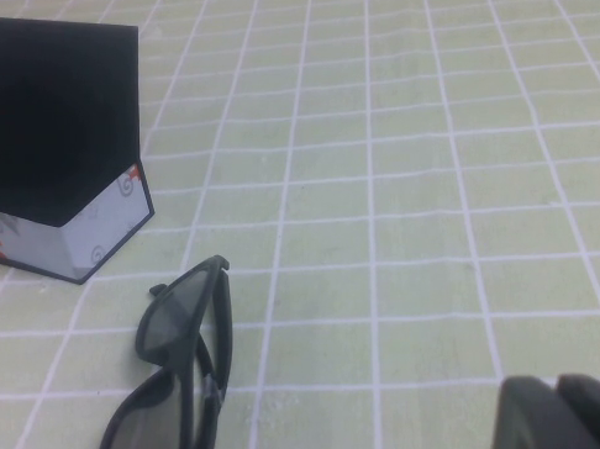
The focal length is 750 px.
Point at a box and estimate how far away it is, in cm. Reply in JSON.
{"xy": [20, 174], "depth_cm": 42.0}
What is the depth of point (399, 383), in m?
0.322
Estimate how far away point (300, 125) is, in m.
0.516
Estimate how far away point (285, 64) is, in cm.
59.8
